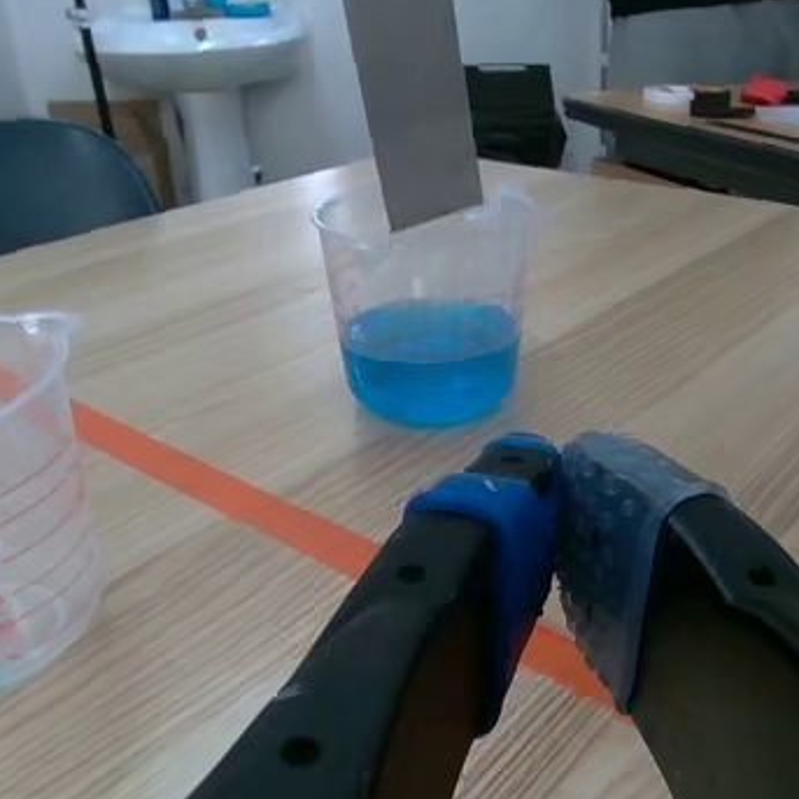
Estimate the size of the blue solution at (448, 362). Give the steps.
Real span ≈ 7.2 cm
Edges: (345, 362), (515, 362)
Span in pixels = 515 - 345 = 170 px
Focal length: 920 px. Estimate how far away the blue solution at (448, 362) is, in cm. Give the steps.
Distance from the camera = focal length · real span / span in pixels = 920 · 7.2 / 170 = 39.0 cm
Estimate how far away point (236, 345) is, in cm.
48.1
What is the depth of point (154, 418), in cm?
41.2
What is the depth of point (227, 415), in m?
0.413
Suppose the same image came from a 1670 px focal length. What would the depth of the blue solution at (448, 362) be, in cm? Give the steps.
Distance from the camera = focal length · real span / span in pixels = 1670 · 7.2 / 170 = 70.7 cm
